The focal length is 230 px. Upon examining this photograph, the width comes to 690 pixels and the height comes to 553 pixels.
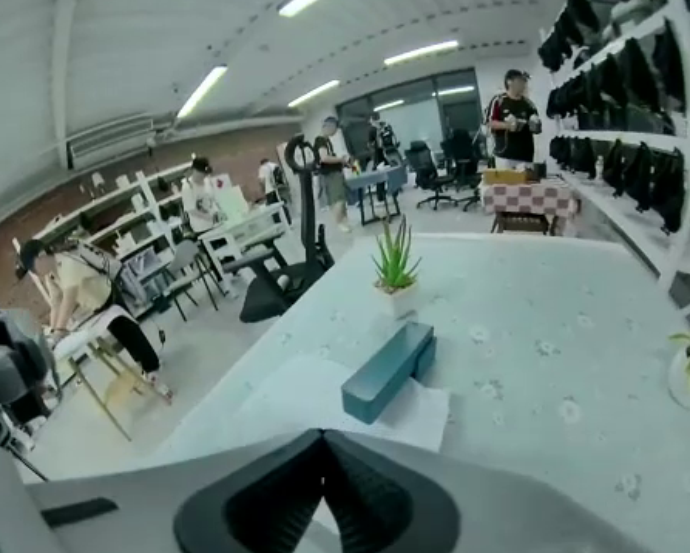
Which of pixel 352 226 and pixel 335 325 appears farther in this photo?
pixel 352 226

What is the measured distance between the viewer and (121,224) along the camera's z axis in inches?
105.05

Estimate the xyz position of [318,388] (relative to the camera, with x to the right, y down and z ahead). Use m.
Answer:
(-0.028, 0.124, 0.236)

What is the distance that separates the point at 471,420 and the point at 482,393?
3.3 centimetres

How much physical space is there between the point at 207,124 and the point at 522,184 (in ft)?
16.400

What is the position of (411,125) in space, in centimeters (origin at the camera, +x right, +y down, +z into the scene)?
(143.9, -324.0, 464.5)

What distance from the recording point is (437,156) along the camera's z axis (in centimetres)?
476.6

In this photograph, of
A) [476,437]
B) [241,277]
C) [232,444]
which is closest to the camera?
[476,437]

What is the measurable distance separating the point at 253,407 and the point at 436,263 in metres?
0.383

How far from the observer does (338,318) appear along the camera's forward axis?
1.138 feet

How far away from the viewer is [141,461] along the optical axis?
2.668ft

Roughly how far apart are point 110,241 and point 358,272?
420.9 cm

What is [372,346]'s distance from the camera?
278mm

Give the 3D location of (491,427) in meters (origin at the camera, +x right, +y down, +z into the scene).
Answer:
(0.129, 0.122, 0.157)

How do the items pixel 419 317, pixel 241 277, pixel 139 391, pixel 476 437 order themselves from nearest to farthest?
pixel 476 437 → pixel 419 317 → pixel 139 391 → pixel 241 277

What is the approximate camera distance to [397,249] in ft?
0.938

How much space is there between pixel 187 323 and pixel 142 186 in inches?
97.30

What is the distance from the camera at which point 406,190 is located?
527.2cm

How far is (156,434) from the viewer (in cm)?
99.4

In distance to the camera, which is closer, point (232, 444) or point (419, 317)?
point (232, 444)

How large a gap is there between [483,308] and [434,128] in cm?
551.5

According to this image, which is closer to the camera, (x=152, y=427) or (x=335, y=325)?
(x=335, y=325)

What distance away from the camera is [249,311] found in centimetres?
113.9
